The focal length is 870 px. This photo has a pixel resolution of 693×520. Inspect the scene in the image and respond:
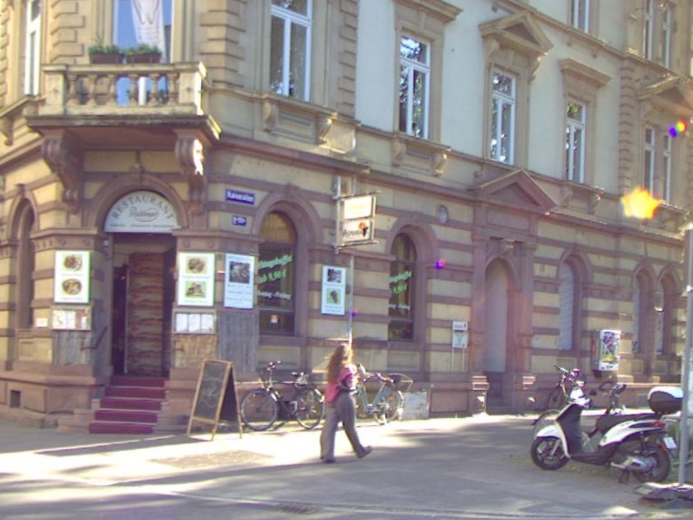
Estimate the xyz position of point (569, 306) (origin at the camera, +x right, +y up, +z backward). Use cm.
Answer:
(576, -123, -2351)

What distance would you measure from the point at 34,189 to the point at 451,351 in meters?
9.41

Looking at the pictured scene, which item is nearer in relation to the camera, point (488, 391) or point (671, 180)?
point (488, 391)

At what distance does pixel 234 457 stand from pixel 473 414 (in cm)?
843

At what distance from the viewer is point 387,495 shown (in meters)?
9.11

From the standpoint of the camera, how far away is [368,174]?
17.7 meters

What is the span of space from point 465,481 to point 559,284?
13068 millimetres

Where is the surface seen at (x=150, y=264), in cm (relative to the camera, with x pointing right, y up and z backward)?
(-391, -8, -1711)

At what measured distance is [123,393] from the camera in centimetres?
1491

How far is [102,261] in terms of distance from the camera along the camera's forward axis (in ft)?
50.5

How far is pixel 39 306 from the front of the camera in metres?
15.4

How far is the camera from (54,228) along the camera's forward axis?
49.0 feet

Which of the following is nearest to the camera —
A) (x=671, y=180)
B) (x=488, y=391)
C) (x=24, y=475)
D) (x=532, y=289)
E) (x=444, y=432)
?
(x=24, y=475)

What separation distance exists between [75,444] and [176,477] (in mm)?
3167

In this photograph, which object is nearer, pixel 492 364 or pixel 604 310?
pixel 492 364

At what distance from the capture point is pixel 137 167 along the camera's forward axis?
15.0 m

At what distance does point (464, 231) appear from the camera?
19912 millimetres

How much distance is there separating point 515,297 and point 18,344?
1160 cm

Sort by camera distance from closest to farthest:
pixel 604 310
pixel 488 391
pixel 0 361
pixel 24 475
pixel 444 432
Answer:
1. pixel 24 475
2. pixel 444 432
3. pixel 0 361
4. pixel 488 391
5. pixel 604 310

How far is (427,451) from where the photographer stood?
1277cm

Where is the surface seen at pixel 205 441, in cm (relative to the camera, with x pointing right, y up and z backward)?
(-214, -264, -1292)

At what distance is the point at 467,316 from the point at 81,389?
8963mm

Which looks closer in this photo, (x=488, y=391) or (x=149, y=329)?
(x=149, y=329)
